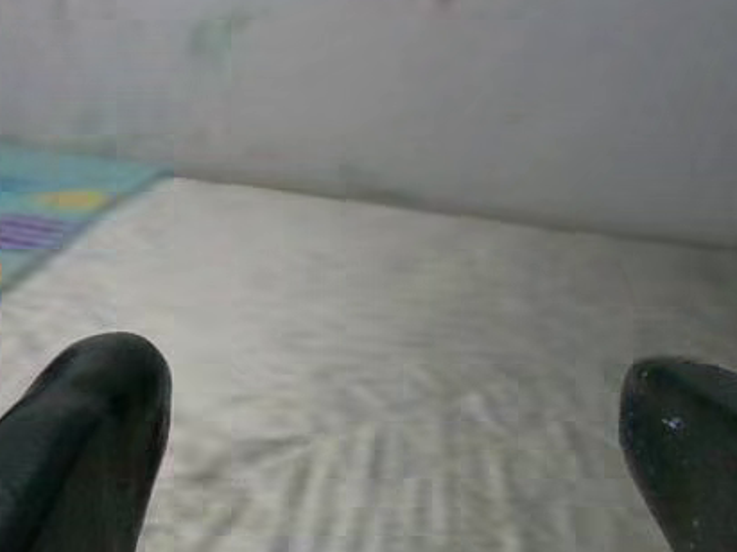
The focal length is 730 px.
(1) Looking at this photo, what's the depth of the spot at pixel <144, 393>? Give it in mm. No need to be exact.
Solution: 91 millimetres
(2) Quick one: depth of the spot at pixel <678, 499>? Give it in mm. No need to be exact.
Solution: 87 millimetres
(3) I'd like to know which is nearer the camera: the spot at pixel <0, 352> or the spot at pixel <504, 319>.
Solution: The spot at pixel <0, 352>
